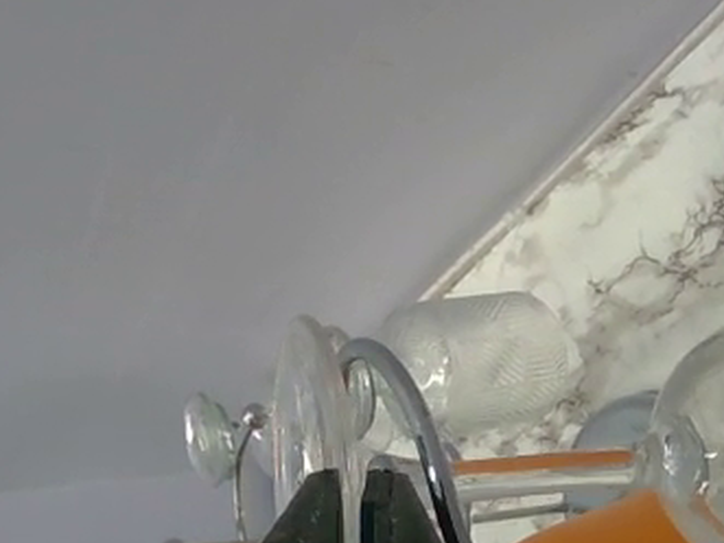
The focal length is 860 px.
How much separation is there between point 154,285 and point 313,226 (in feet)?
0.45

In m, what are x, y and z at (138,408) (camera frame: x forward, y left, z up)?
(0.895, 0.233, -0.143)

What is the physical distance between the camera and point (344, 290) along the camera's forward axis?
75.8cm

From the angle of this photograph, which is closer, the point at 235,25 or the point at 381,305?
the point at 235,25

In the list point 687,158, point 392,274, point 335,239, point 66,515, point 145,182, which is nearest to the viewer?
point 687,158

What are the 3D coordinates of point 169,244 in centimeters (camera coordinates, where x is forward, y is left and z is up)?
(63.5, 13.9, 1.8)

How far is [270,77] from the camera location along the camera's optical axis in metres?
0.50

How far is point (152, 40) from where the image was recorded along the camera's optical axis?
45.9 cm

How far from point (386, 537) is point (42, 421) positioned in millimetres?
832

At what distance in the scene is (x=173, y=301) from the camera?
0.71m

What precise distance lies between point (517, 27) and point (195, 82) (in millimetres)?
183

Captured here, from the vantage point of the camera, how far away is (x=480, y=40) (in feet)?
1.66

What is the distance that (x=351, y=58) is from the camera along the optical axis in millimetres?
500

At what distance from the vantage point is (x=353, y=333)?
33.27 inches

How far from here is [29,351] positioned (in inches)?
28.77

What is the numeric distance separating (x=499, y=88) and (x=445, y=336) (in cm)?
21.7

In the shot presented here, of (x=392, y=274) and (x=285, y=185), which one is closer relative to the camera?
(x=285, y=185)

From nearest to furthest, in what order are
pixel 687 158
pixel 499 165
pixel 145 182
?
pixel 687 158
pixel 145 182
pixel 499 165

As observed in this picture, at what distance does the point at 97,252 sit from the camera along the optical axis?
2.046 ft

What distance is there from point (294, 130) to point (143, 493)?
70.0 cm

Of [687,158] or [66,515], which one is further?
[66,515]

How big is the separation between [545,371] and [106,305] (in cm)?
40.5

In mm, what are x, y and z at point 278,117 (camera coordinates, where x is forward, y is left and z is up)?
(533, 50, 91)
